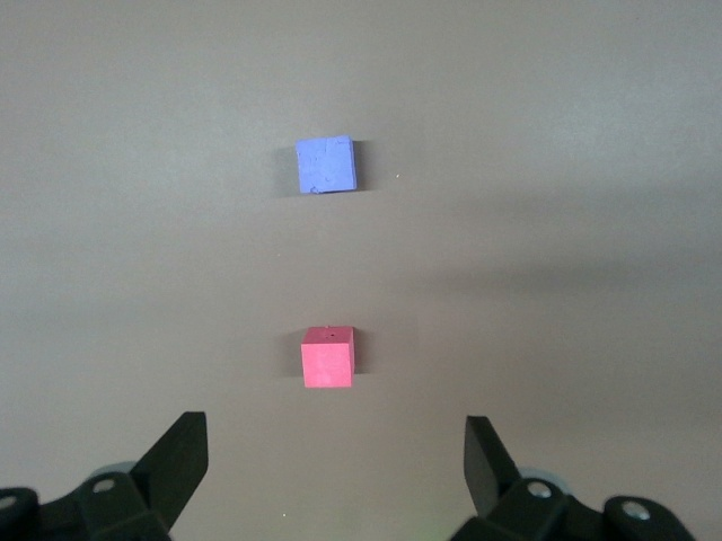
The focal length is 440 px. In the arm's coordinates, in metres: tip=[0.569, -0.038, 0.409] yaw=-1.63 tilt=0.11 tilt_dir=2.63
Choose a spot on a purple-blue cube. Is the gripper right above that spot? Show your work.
Purple-blue cube: at (327, 169)
Spot straight below the gripper: (371, 264)
Error right in the image ≈ -0.045 m
Error up in the image ≈ 0.119 m
Image right, in the arm's axes = (cos(yaw), sin(yaw)) = (cos(-1.63), sin(-1.63)) = (-0.059, -0.998)
Image up, in the arm's axes = (-sin(yaw), cos(yaw)) = (0.998, -0.059)
Move = error right × image right + error up × image up = -0.045 × (-0.059, -0.998) + 0.119 × (0.998, -0.059) = (0.121, 0.038) m
New position = tip + move = (0.569, -0.038) + (0.121, 0.038) = (0.690, 0.000) m
Length of the move = √(0.121² + 0.038²) = 0.127 m
Lined up (within 0.02 m)? 0.127 ≥ 0.02, so no
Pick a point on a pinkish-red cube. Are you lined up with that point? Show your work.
Pinkish-red cube: at (327, 346)
Spot straight below the gripper: (371, 264)
Error right in the image ≈ -0.055 m
Error up in the image ≈ -0.093 m
Image right, in the arm's axes = (cos(yaw), sin(yaw)) = (cos(-1.63), sin(-1.63)) = (-0.059, -0.998)
Image up, in the arm's axes = (-sin(yaw), cos(yaw)) = (0.998, -0.059)
Move = error right × image right + error up × image up = -0.055 × (-0.059, -0.998) + (-0.093) × (0.998, -0.059) = (-0.090, 0.060) m
New position = tip + move = (0.569, -0.038) + (-0.090, 0.060) = (0.479, 0.022) m
Length of the move = √((-0.090)² + 0.060²) = 0.108 m
Lined up (within 0.02 m)? 0.108 ≥ 0.02, so no
